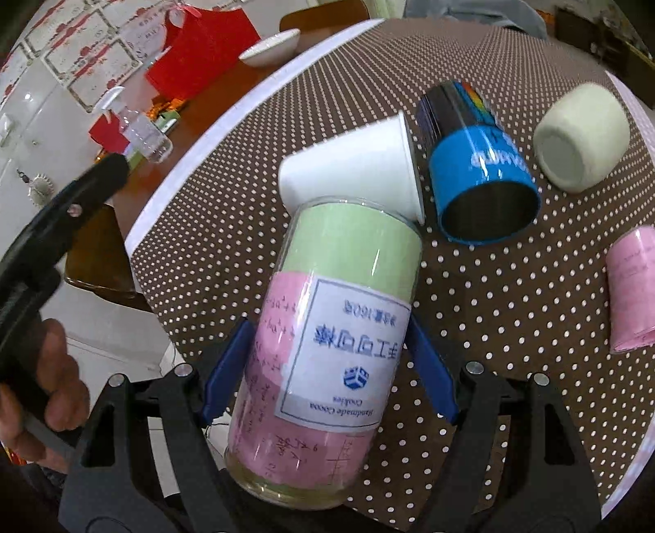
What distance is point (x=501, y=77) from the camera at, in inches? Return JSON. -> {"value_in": 8.6}
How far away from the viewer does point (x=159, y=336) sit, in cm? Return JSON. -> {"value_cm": 101.4}
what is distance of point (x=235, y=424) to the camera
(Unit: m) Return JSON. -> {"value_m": 0.084}
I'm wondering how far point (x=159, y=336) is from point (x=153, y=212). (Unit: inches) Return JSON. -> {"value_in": 40.3}
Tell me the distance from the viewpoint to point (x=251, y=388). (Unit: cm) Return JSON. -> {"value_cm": 8.6}
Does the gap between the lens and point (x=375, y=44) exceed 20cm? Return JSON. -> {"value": true}
